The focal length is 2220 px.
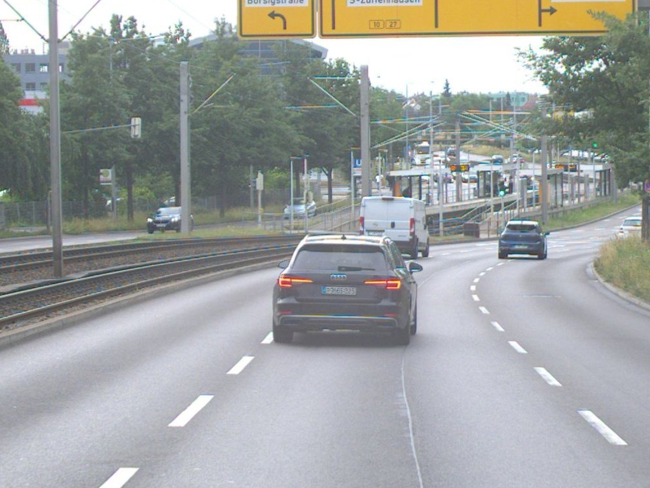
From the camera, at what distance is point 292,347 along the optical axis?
2764cm

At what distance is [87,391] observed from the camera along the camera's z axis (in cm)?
2020

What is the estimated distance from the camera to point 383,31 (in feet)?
184

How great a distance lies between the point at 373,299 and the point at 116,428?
10918 millimetres

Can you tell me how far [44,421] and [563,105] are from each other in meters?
61.0

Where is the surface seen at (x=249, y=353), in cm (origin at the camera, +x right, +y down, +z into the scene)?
(-89, 128, 2607)

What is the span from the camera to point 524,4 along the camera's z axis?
55680 millimetres

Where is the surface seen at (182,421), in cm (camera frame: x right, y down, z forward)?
(-112, 138, 1743)

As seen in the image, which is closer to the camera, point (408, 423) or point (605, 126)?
point (408, 423)

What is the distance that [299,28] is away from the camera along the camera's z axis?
5625cm

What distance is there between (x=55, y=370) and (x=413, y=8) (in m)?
34.2

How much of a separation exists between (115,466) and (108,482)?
1.00 metres

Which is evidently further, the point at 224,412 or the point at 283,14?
the point at 283,14

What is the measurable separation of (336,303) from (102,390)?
751cm

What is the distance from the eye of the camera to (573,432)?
16.7m

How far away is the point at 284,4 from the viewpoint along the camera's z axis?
56.2 meters

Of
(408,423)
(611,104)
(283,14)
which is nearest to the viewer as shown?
(408,423)

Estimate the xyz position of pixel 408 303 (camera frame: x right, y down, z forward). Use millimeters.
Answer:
(1036, 729, 27495)

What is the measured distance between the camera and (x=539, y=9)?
55.7m

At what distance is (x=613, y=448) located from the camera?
607 inches

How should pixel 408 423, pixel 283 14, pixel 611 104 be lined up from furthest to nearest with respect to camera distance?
1. pixel 611 104
2. pixel 283 14
3. pixel 408 423

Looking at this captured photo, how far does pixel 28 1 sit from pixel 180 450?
3980 cm
